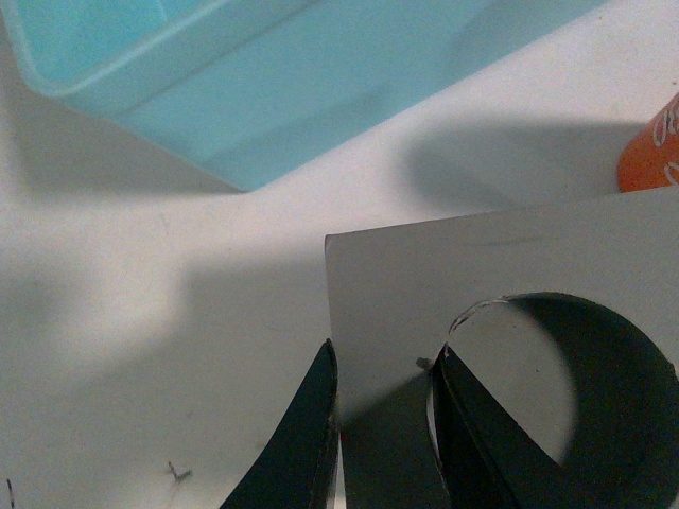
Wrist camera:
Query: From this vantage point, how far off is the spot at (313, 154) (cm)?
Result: roughly 18.6 centimetres
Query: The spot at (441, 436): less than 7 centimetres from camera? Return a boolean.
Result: false
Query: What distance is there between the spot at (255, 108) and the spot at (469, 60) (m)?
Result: roughly 0.094 metres
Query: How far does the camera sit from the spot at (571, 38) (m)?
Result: roughly 0.178 metres
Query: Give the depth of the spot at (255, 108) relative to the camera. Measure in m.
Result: roughly 0.139 metres
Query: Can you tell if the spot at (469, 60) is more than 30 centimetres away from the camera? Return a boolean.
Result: false
